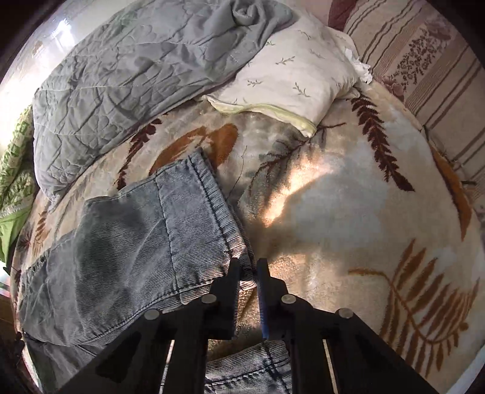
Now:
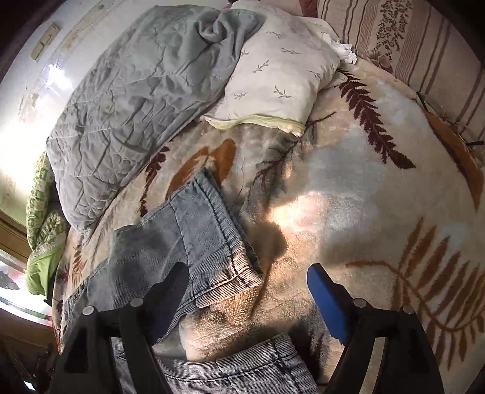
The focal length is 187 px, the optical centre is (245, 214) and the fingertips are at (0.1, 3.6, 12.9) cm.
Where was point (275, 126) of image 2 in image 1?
[287, 121]
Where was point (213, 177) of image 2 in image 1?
[208, 159]
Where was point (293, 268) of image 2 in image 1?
[291, 269]
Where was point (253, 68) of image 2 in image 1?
[276, 59]
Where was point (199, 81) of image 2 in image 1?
[216, 58]
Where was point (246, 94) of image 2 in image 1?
[262, 83]
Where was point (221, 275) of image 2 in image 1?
[216, 272]
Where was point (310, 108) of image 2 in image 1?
[324, 113]
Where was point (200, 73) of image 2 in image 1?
[219, 51]
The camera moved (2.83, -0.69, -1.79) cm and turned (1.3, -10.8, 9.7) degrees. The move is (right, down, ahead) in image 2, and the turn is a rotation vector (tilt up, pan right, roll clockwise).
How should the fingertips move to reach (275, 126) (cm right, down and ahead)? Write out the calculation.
In image 1: (287, 121)
Lens distortion: large, but it has little effect on this depth
Corrected for the turn = (287, 121) rotated by (-1.3, 10.8, -9.7) degrees = (308, 112)
Parallax in x = 308 - 275 = 33 px
Pixels from centre = 308 - 245 = 63 px
Depth = (focal length * move right - pixels from centre * move ahead) / parallax = (187 * 2.83 - 63 * (-1.79)) / 33 = (529.21 - (-112.77)) / 33 = 641.98 / 33 = 19.5 cm
Right of the camera: about 3.3 cm
Down from the camera: about -10.0 cm
From the fingertips = (right, down, depth) - fingertips = (3.3, -10.0, 19.5) - (0.1, 3.6, 12.9) = (3.2, -13.6, 6.6) cm
Between the fingers? no
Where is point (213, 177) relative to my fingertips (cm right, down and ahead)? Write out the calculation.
In image 1: (208, 159)
Lens distortion: small
Corrected for the turn = (208, 159) rotated by (-1.3, 10.8, -9.7) degrees = (236, 169)
Parallax in x = 236 - 213 = 23 px
Pixels from centre = 236 - 245 = -9 px
Depth = (focal length * move right - pixels from centre * move ahead) / parallax = (187 * 2.83 - (-9) * (-1.79)) / 23 = (529.21 - 16.11) / 23 = 513.1 / 23 = 22.3 cm
Right of the camera: about -4.0 cm
Down from the camera: about -4.4 cm
From the fingertips = (right, down, depth) - fingertips = (-4.0, -4.4, 22.3) - (0.1, 3.6, 12.9) = (-4.1, -8.0, 9.4) cm
Between the fingers? no
